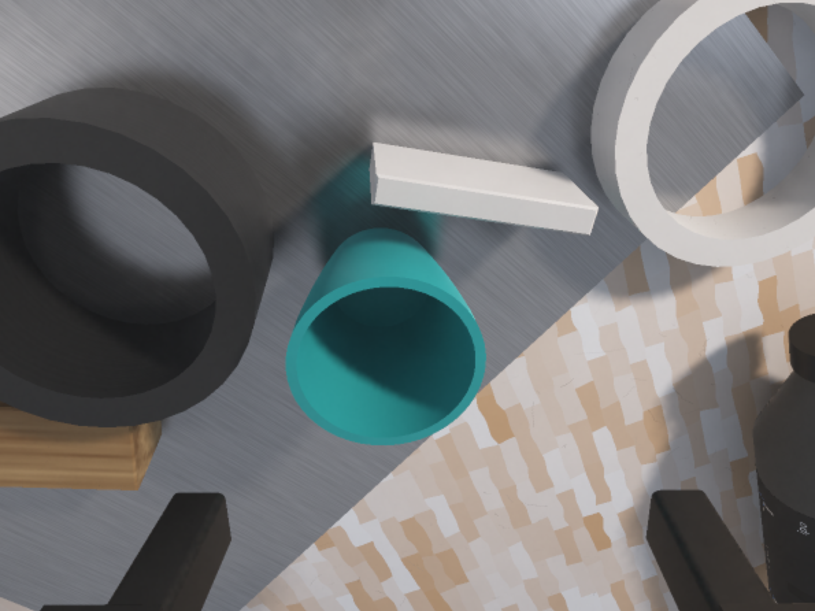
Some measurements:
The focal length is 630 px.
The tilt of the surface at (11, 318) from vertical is 0°.
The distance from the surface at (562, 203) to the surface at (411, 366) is 7.8 centimeters.
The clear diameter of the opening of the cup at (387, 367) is 5.3 centimeters.
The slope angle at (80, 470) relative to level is 0°.
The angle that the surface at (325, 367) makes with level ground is 82°.
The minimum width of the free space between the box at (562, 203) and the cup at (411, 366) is 1.4 centimeters.
